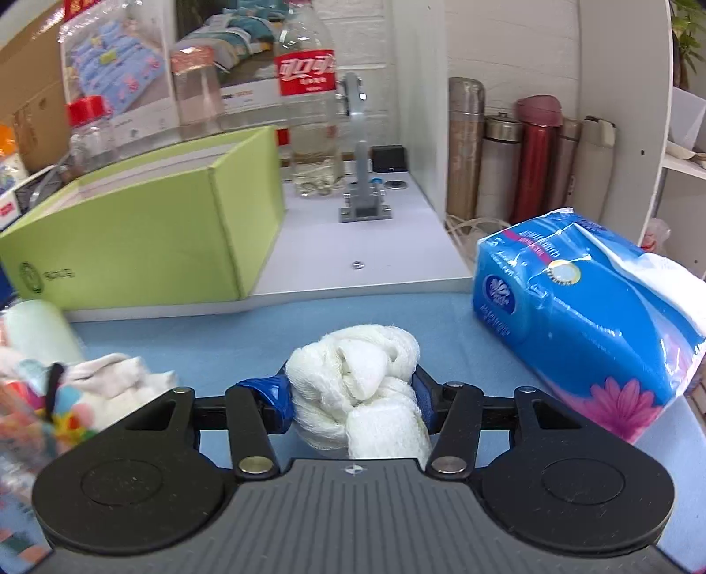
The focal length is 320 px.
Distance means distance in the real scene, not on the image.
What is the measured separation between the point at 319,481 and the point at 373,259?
0.624 ft

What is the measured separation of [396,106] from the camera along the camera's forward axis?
15.99 inches

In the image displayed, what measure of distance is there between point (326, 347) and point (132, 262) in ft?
0.501

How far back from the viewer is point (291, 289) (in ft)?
0.691

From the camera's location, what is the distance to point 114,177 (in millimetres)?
281

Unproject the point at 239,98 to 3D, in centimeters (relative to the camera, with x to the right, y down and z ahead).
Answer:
(-15.8, -26.0, 37.7)

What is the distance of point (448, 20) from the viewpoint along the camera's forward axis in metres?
0.330

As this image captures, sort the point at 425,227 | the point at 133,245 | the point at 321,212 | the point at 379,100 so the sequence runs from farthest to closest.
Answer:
the point at 379,100
the point at 321,212
the point at 425,227
the point at 133,245

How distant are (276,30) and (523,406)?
470mm

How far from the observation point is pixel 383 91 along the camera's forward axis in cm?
39.6

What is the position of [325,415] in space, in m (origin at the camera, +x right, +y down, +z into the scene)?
(-0.010, 0.044, 0.108)

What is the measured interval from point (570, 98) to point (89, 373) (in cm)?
65.9

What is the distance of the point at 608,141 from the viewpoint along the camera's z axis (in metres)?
0.303

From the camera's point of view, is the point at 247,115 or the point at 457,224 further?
the point at 457,224

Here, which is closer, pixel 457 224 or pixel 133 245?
pixel 133 245

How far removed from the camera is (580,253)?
140 millimetres

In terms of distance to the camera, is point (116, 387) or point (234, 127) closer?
point (116, 387)

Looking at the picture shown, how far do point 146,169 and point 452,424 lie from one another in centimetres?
35.8

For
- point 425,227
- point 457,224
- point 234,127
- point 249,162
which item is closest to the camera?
point 249,162

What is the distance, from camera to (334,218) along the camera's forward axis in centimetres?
28.9

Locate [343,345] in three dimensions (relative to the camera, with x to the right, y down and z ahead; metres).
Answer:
(-0.004, 0.020, 0.116)

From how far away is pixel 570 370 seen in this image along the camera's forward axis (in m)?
0.125

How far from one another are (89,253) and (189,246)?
89 mm
